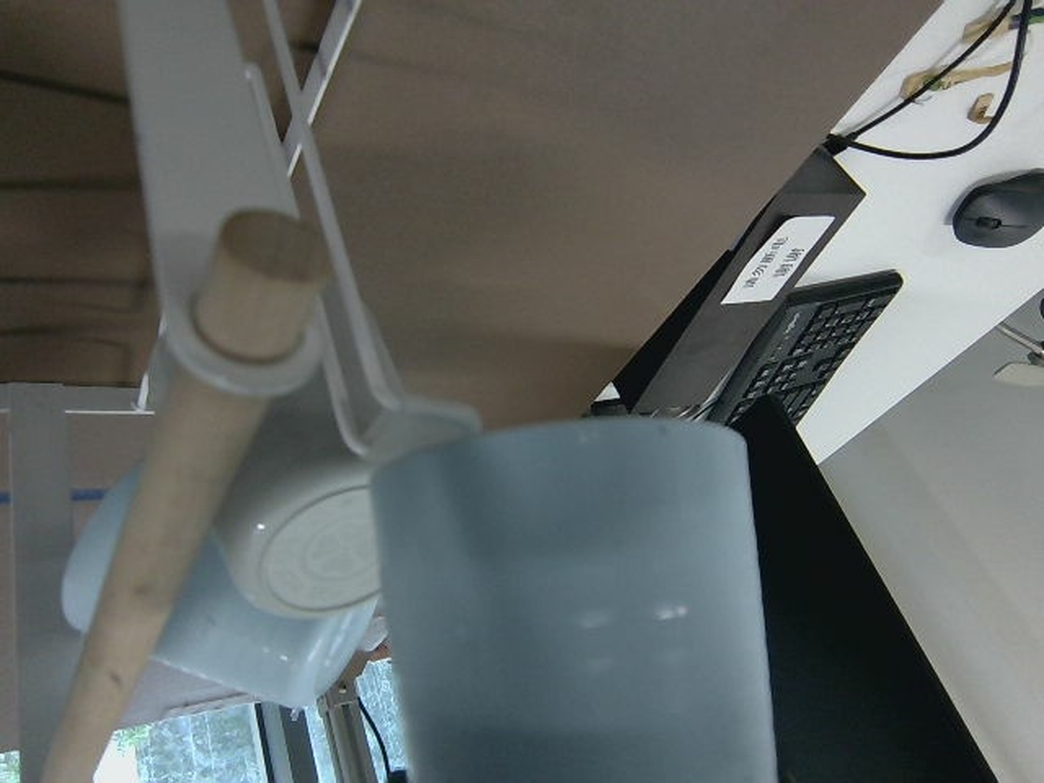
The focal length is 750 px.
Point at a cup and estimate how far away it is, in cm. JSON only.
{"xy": [571, 583], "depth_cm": 10.6}
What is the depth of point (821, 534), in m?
0.48
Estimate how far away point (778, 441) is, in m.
0.51
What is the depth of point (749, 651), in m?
0.12
